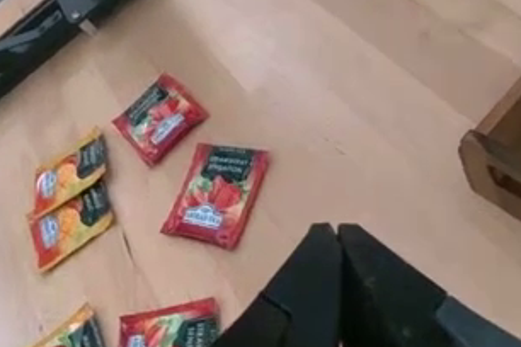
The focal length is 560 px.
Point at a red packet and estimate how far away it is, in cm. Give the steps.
Location: (213, 206)
Edges: (198, 239), (235, 148)
Size in the image = √((235 - 198)² + (239 - 148)²) = 98 px
True size ≈ 7.3 cm
Distance = focal length · true size / size in the image = 560 · 7.3 / 98 = 41.7 cm
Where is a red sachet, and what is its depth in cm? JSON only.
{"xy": [167, 334], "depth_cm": 36.0}
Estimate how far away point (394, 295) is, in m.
0.08
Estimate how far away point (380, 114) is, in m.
0.38
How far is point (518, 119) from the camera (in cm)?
29.8
